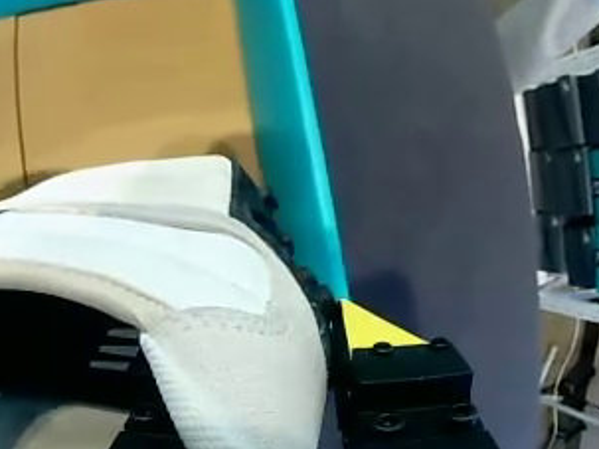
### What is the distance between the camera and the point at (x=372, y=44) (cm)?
38.6 centimeters.

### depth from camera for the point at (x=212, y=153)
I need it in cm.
34.7 centimeters.

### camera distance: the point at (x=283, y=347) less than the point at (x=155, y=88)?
Yes.

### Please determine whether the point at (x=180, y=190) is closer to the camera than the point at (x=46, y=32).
Yes.

